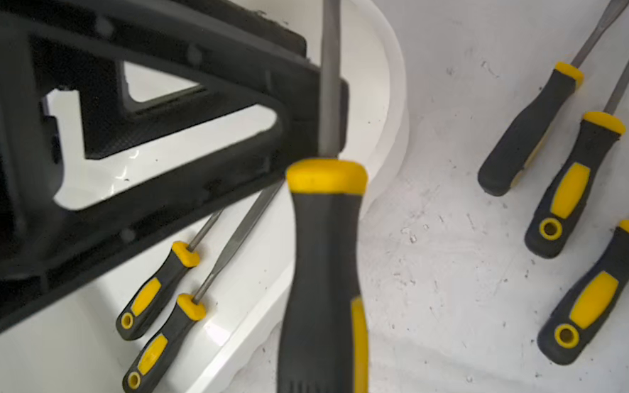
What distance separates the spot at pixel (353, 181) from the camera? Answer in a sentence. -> The camera is 3.4 inches from the spot at pixel (353, 181).
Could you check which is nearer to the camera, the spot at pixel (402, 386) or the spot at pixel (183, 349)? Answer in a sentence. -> The spot at pixel (402, 386) is nearer the lens.
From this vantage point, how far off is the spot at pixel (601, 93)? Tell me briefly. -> Estimated at 8.3 inches.
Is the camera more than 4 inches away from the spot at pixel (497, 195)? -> yes
